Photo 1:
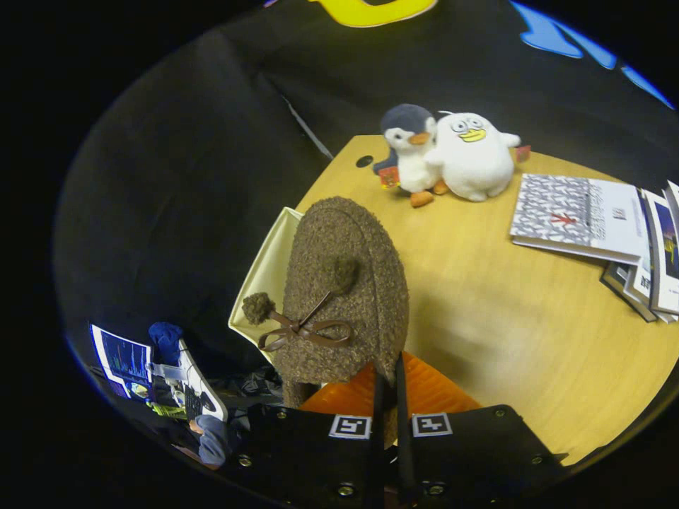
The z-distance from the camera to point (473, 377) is 27.1cm.
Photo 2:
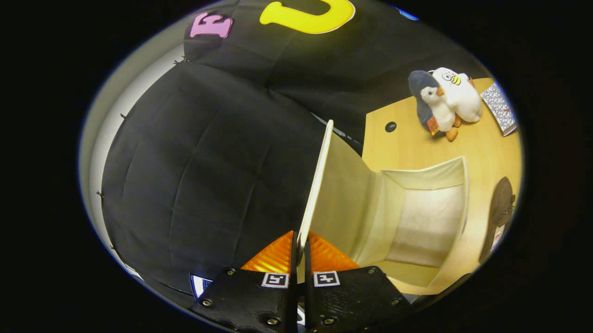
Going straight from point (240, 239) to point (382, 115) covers 97.1cm.
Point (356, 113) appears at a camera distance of 75.6cm.
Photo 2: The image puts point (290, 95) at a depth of 79.4cm.
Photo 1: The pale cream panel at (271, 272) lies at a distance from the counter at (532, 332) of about 47.0cm.
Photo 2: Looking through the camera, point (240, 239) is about 65.8cm away.
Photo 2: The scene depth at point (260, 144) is 76.1cm.
